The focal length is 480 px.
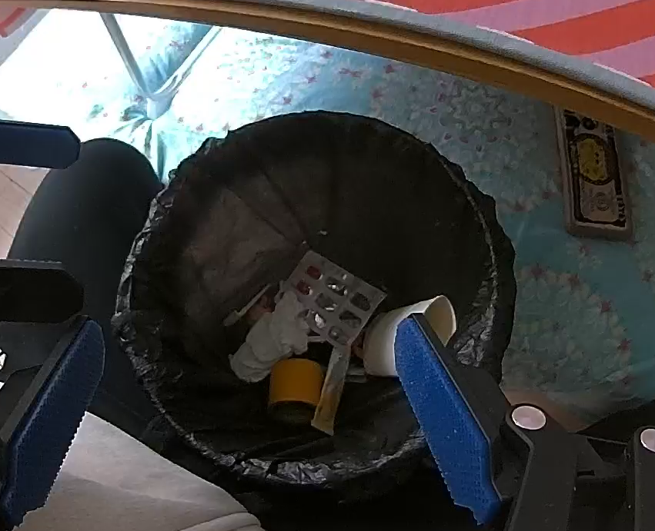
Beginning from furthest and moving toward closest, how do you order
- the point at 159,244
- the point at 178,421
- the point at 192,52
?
1. the point at 192,52
2. the point at 159,244
3. the point at 178,421

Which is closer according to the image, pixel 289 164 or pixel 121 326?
pixel 121 326

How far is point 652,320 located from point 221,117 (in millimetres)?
513

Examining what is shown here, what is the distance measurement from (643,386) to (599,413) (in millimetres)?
50

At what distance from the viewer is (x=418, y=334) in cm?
11.1

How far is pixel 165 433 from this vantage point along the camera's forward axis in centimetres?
25.2

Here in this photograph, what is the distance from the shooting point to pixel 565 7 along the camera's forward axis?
0.562ft

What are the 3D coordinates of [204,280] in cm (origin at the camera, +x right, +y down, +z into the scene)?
(-9.3, 1.2, 35.1)

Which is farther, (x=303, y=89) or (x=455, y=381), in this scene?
(x=303, y=89)

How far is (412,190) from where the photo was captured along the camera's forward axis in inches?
11.80

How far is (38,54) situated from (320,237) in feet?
2.231

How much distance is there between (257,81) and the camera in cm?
52.6

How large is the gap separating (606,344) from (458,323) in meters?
0.197

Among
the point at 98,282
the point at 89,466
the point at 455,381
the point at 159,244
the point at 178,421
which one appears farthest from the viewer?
the point at 98,282

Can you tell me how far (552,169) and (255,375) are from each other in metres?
0.343

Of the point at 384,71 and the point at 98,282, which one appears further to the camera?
the point at 384,71

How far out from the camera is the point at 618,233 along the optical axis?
395 mm

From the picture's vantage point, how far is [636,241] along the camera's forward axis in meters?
0.393

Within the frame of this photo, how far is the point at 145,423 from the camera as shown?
0.257 meters

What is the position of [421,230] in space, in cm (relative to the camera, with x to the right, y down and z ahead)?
(6.4, -2.3, 31.7)

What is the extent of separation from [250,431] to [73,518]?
184 millimetres

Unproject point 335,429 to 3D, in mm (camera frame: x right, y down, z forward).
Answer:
(10, 131, 363)

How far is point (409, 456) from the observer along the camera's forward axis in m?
0.228
